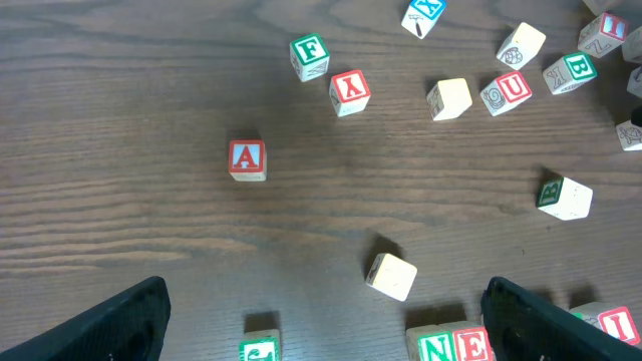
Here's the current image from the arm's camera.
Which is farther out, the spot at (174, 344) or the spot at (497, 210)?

spot at (497, 210)

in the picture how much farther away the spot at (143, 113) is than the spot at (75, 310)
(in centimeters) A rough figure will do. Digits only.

5

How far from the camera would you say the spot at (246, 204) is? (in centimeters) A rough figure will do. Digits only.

31

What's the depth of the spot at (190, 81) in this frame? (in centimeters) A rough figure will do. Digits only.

33

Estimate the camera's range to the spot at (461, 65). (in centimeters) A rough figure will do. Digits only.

36

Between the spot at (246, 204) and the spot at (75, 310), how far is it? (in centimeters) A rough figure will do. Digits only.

17

